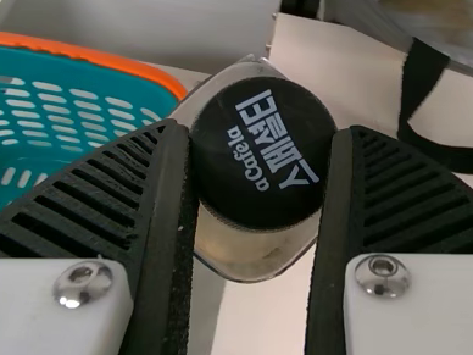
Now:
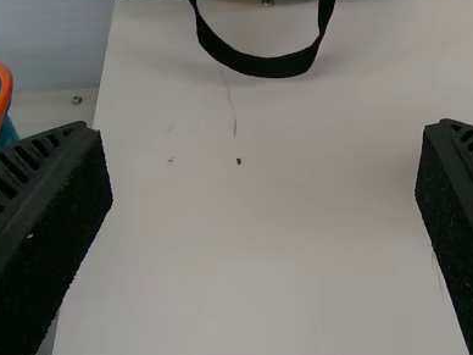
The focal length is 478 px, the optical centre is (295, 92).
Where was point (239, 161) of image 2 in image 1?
hidden
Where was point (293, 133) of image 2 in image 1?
hidden
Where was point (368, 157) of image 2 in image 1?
out of view
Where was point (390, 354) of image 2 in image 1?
out of view
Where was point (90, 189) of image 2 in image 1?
on the gripper
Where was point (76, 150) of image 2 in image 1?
on the gripper
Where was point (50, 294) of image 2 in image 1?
on the gripper
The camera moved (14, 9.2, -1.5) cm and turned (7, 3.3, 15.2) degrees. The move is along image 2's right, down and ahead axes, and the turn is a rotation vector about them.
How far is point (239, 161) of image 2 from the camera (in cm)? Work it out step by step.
Match in image 1: hidden, so can't triangulate
Depth ≈ 40.7 cm
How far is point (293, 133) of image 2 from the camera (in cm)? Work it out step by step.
Match in image 1: hidden, so can't triangulate
Depth ≈ 42.7 cm
